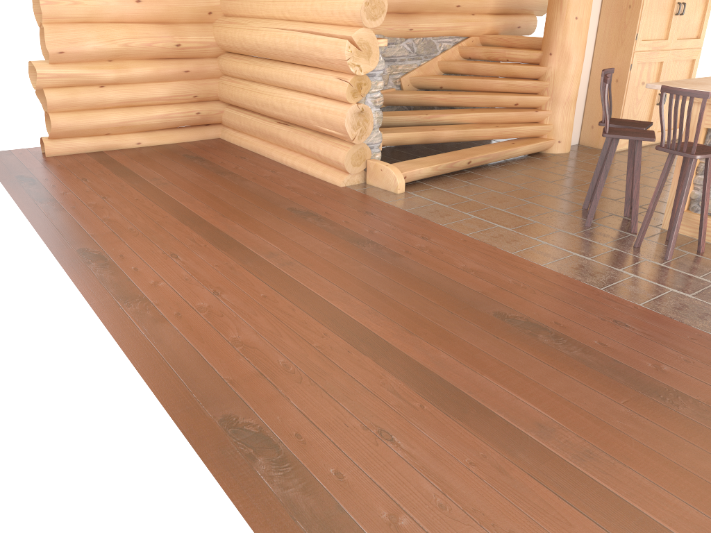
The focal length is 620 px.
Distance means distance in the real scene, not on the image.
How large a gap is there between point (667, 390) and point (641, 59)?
6355mm

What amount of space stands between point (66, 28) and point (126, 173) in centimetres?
197

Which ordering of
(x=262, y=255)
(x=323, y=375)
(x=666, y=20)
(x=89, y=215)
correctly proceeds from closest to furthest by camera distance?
(x=323, y=375) < (x=262, y=255) < (x=89, y=215) < (x=666, y=20)

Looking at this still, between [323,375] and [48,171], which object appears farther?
[48,171]

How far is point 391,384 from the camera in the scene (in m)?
3.27

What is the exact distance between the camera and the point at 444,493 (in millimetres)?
2561

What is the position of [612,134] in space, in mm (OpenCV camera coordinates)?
(2213, -1138, 5297)

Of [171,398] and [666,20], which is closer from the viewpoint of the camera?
[171,398]

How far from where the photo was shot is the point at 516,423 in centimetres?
299

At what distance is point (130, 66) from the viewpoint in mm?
7919

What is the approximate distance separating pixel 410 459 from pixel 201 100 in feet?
23.5

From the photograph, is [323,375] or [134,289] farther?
[134,289]

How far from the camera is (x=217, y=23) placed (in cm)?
831

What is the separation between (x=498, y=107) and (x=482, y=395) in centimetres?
603

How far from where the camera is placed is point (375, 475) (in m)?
2.65

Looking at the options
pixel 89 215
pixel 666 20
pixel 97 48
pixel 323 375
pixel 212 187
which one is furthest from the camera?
pixel 666 20

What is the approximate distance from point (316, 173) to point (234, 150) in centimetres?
173

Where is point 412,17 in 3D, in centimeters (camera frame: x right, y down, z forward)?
(74, -326, 805)

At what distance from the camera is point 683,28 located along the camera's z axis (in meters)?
8.61

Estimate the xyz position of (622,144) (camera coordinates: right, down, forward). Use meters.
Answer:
(3.73, -1.70, 8.60)

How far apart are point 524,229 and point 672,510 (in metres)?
3.35

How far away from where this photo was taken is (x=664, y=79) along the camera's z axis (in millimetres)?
8675

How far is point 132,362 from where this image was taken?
343cm
